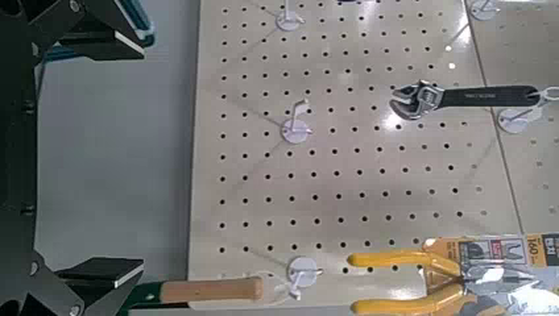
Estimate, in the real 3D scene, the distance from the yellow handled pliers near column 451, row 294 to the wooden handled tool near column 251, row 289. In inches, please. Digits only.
6.6
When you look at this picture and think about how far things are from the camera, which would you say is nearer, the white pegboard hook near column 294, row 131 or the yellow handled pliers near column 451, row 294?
yellow handled pliers
